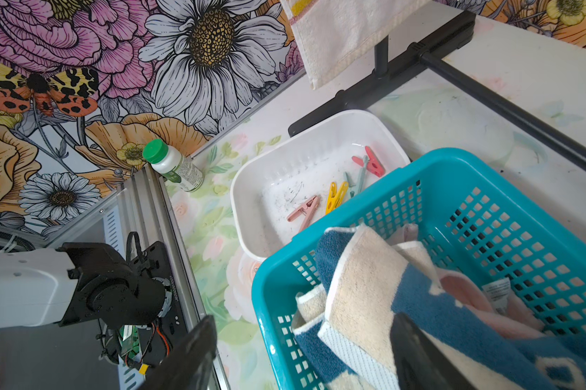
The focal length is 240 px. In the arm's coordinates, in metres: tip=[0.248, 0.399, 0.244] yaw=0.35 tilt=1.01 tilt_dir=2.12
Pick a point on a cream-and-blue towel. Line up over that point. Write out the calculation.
Cream-and-blue towel: pixel (365, 283)
Where the gripper would land: (346, 328)
Error right in the picture ≈ 0.020 m
Error up in the picture ≈ 0.031 m
Picture right, in the arm's axes = (cos(yaw), sin(yaw)) = (cos(0.35), sin(0.35)) = (0.939, 0.343)
Picture up, in the arm's axes = (-sin(yaw), cos(yaw)) = (-0.343, 0.939)
Move = error right × picture right + error up × picture up = 0.020 × (0.939, 0.343) + 0.031 × (-0.343, 0.939) = (0.008, 0.036) m
Goal = tip + move = (0.248, 0.399) + (0.008, 0.036) = (0.256, 0.435) m
Length of the move = √(0.008² + 0.036²) = 0.037 m
Lined up before the move (within 0.02 m)? 0.037 ≥ 0.02, so no
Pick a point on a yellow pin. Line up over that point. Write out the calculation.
Yellow pin: pixel (334, 196)
Where the gripper would land: (346, 328)
Error right in the picture ≈ -0.020 m
Error up in the picture ≈ 0.170 m
Picture right, in the arm's axes = (cos(yaw), sin(yaw)) = (cos(0.35), sin(0.35)) = (0.939, 0.343)
Picture up, in the arm's axes = (-sin(yaw), cos(yaw)) = (-0.343, 0.939)
Move = error right × picture right + error up × picture up = -0.020 × (0.939, 0.343) + 0.170 × (-0.343, 0.939) = (-0.077, 0.153) m
Goal = tip + move = (0.248, 0.399) + (-0.077, 0.153) = (0.171, 0.552) m
Length of the move = √((-0.077)² + 0.153²) = 0.171 m
Lined up before the move (within 0.02 m)? 0.171 ≥ 0.02, so no
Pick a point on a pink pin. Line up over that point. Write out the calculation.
Pink pin: pixel (304, 210)
Where the gripper would land: (346, 328)
Error right in the picture ≈ -0.069 m
Error up in the picture ≈ 0.153 m
Picture right, in the arm's axes = (cos(yaw), sin(yaw)) = (cos(0.35), sin(0.35)) = (0.939, 0.343)
Picture up, in the arm's axes = (-sin(yaw), cos(yaw)) = (-0.343, 0.939)
Move = error right × picture right + error up × picture up = -0.069 × (0.939, 0.343) + 0.153 × (-0.343, 0.939) = (-0.117, 0.120) m
Goal = tip + move = (0.248, 0.399) + (-0.117, 0.120) = (0.131, 0.519) m
Length of the move = √((-0.117)² + 0.120²) = 0.168 m
Lined up before the move (within 0.02 m)? 0.168 ≥ 0.02, so no
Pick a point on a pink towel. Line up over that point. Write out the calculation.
Pink towel: pixel (460, 290)
Where the gripper would land: (346, 328)
Error right in the picture ≈ 0.104 m
Error up in the picture ≈ 0.032 m
Picture right, in the arm's axes = (cos(yaw), sin(yaw)) = (cos(0.35), sin(0.35)) = (0.939, 0.343)
Picture up, in the arm's axes = (-sin(yaw), cos(yaw)) = (-0.343, 0.939)
Move = error right × picture right + error up × picture up = 0.104 × (0.939, 0.343) + 0.032 × (-0.343, 0.939) = (0.087, 0.066) m
Goal = tip + move = (0.248, 0.399) + (0.087, 0.066) = (0.335, 0.465) m
Length of the move = √(0.087² + 0.066²) = 0.109 m
Lined up before the move (within 0.02 m)? 0.109 ≥ 0.02, so no
